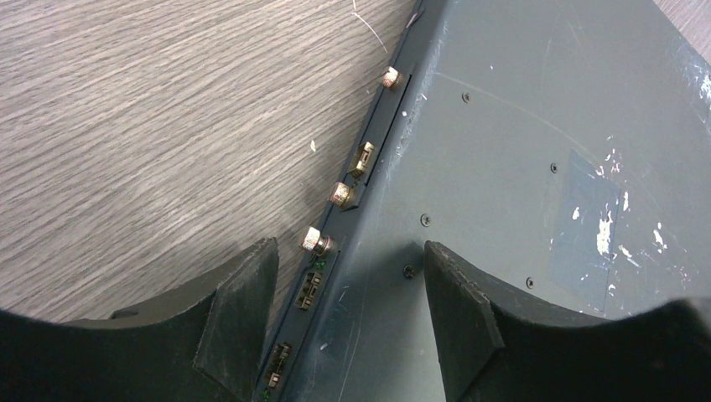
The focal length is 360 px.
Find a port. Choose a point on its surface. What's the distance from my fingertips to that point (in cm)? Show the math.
Where the fingertips would meet: at (349, 246), depth ~ 14.9 cm
Port: at (312, 280), depth ~ 14.8 cm
Ahead = object depth - fingertip depth = 14.8 - 14.9 = -0.1 cm
Right of the fingertips ~ -1.5 cm
Down from the fingertips ~ 1.4 cm
Distance = sqrt(ahead**2 + right**2 + down**2) = sqrt((-0.1)**2 + (-1.5)**2 + 1.4**2) = 2.1 cm
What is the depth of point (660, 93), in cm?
26.8
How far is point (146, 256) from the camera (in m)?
0.14
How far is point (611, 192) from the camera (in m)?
0.22
